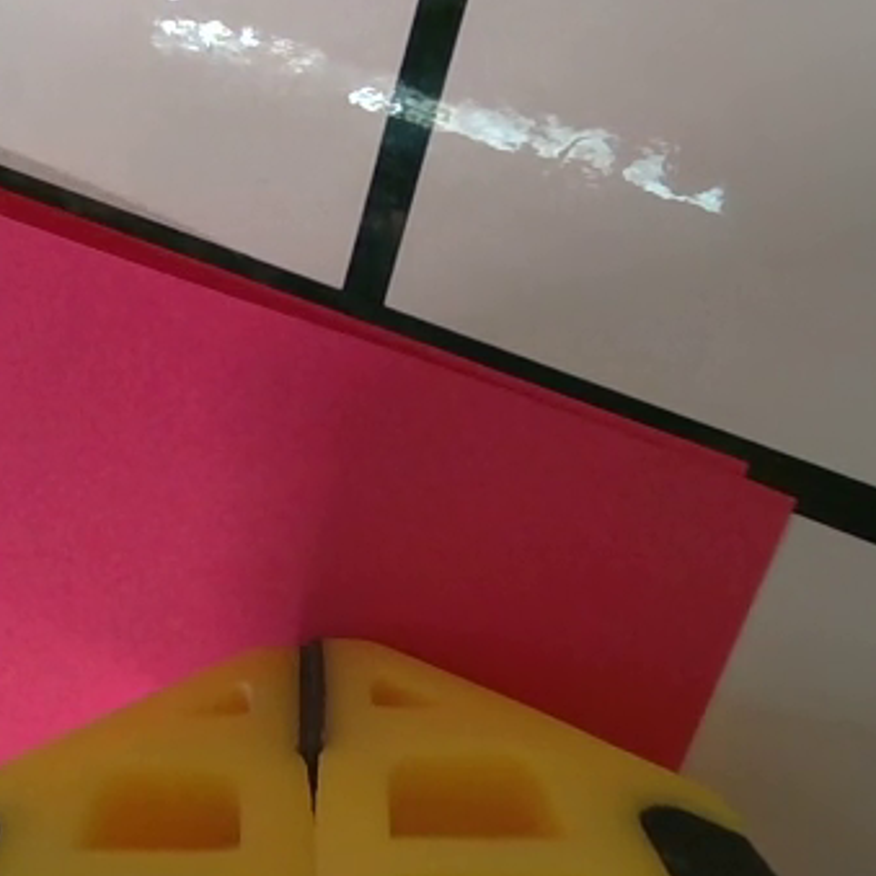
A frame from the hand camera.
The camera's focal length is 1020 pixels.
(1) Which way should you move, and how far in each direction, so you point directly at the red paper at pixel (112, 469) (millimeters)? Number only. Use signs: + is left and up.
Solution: [20, 15]
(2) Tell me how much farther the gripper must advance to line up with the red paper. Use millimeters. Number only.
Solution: 15
